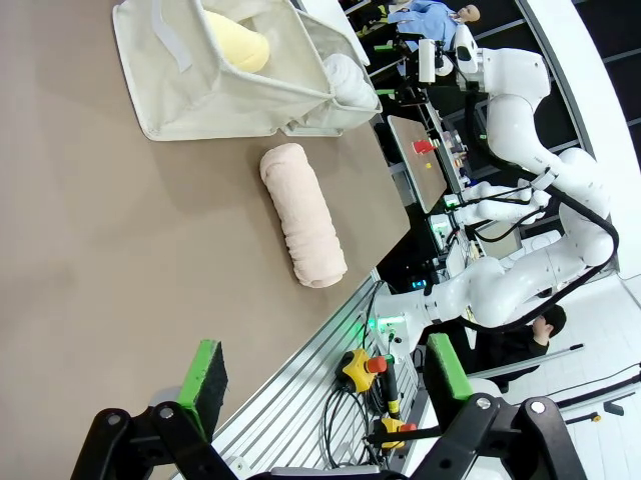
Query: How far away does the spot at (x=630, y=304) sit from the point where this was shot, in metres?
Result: I'd say 2.587 m.
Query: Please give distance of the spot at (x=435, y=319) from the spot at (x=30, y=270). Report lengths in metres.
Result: Estimated: 0.970 m.
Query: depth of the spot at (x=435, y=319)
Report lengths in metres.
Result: It's 0.992 m away.
